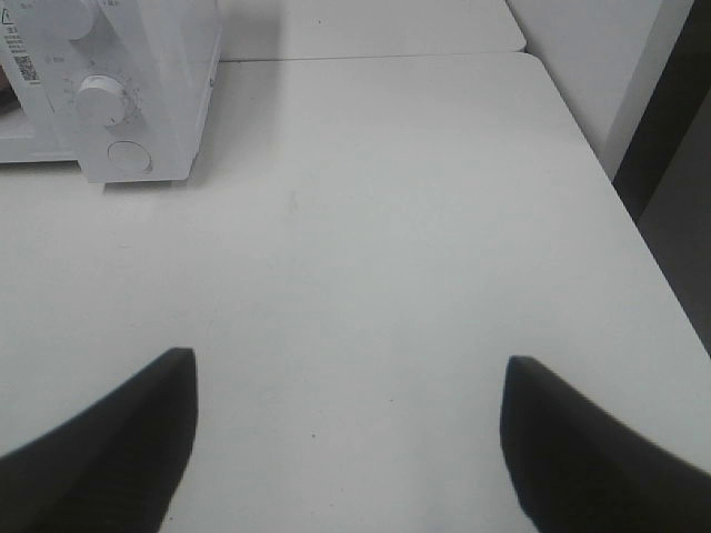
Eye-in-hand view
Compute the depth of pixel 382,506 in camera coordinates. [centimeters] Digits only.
32.7

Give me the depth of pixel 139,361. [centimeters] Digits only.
40.1

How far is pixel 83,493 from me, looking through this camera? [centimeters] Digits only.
6.8

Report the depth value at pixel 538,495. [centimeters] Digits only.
10.4

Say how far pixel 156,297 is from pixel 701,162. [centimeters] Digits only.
93.6

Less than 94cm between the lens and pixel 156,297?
Yes.

